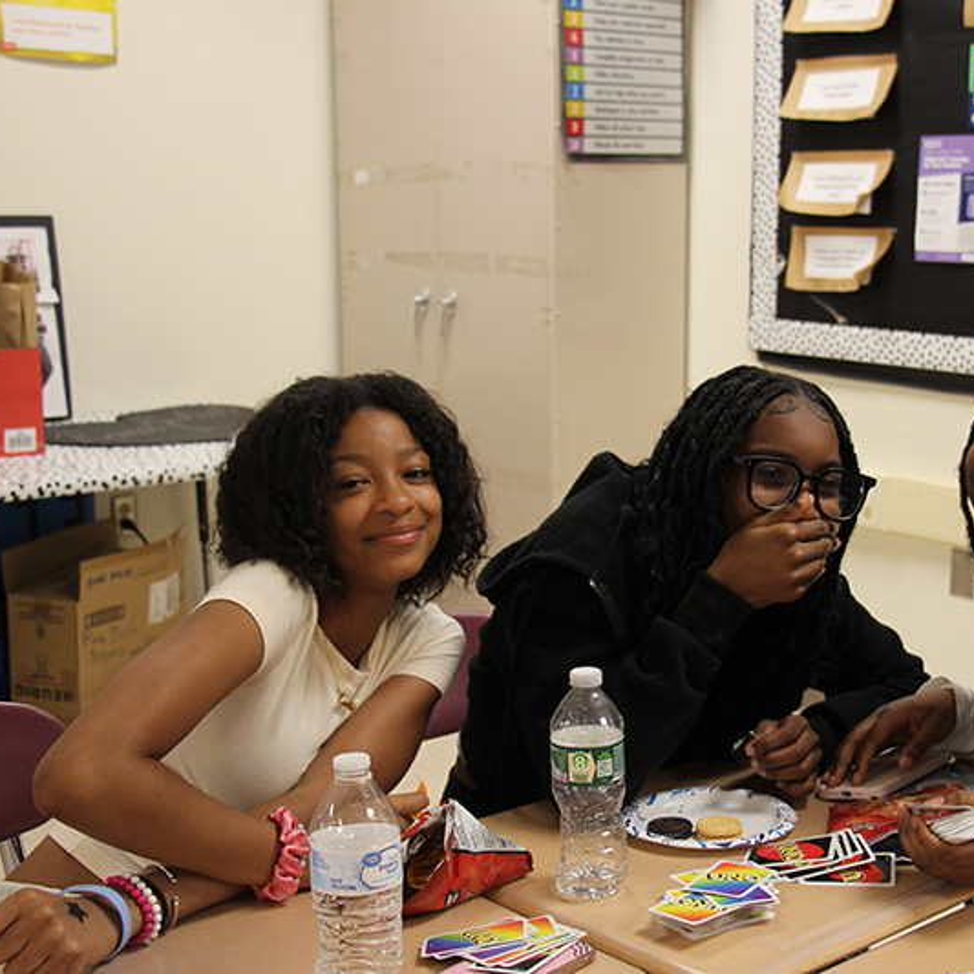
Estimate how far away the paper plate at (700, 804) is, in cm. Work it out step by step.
Opposite edges: (624, 818), (798, 818)
Actual span ≈ 21.6 cm
Span in the image = 798 - 624 = 174 px
Focal length ≈ 1300 px
Distance = focal length · actual span / span in the image = 1300 · 21.6 / 174 = 161.4 cm
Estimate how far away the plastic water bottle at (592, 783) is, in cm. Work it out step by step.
Opposite edges: (584, 666), (592, 900)
Actual span ≈ 26.8 cm
Span in the image = √((592 - 584)² + (900 - 666)²) = 234 px
Distance = focal length · actual span / span in the image = 1300 · 26.8 / 234 = 148.9 cm
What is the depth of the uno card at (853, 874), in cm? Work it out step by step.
Opposite edges: (797, 880), (895, 882)
Actual span ≈ 10.8 cm
Span in the image = √((895 - 797)² + (882 - 880)²) = 98 px
Distance = focal length · actual span / span in the image = 1300 · 10.8 / 98 = 143.3 cm
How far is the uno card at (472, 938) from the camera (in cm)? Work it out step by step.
Opposite edges: (419, 952), (525, 927)
Actual span ≈ 10.6 cm
Span in the image = √((525 - 419)² + (952 - 927)²) = 109 px
Distance = focal length · actual span / span in the image = 1300 · 10.6 / 109 = 126.4 cm
